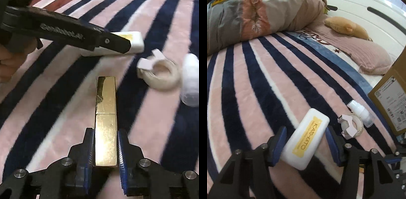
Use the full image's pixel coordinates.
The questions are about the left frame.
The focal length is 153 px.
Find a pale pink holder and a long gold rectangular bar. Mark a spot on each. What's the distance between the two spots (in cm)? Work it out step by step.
Pale pink holder: at (161, 73), depth ≈ 15.9 cm
Long gold rectangular bar: at (105, 121), depth ≈ 12.5 cm
Difference in the image plane ≈ 7.7 cm
Depth difference = 15.9 - 12.5 = 3.4 cm
Straight-line distance = sqrt(difference in the image plane^2 + depth difference^2) = sqrt(7.7^2 + 3.4^2) = 8.4 cm
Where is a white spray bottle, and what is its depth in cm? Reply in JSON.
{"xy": [193, 80], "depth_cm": 12.9}
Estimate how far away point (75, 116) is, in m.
0.150
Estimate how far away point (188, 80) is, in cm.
13.3
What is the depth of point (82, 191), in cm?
6.5
